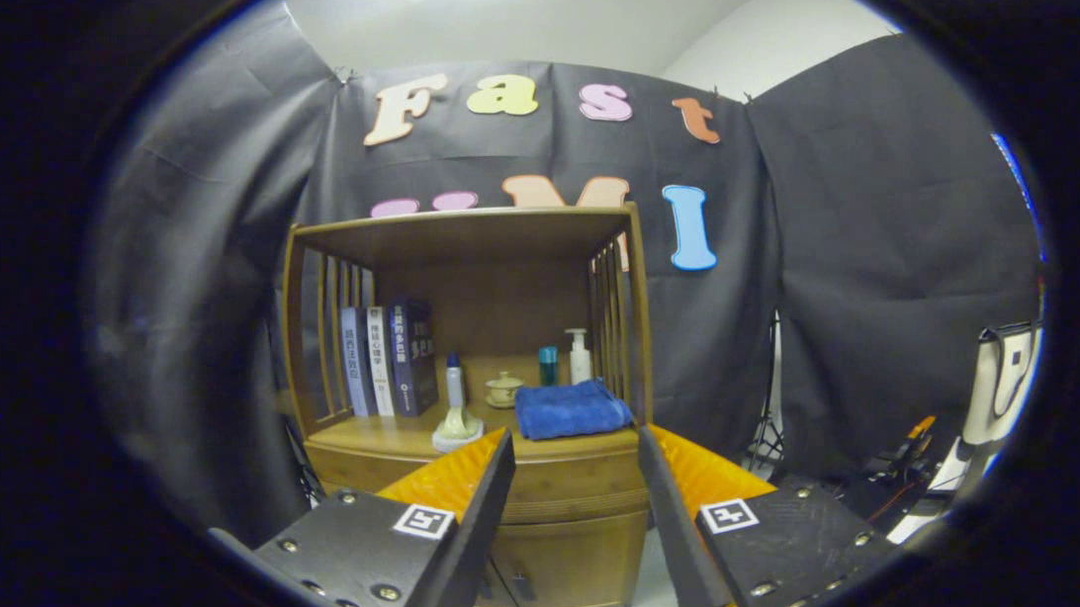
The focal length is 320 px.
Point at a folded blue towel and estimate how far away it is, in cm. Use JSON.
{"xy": [571, 409], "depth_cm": 47.2}
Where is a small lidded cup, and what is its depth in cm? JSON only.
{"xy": [504, 389], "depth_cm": 62.4}
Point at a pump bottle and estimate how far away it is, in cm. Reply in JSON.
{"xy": [580, 356], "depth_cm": 68.5}
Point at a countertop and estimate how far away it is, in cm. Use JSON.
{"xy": [383, 439], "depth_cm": 41.2}
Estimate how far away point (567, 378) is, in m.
0.746
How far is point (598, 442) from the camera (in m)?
0.436
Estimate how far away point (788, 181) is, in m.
0.906
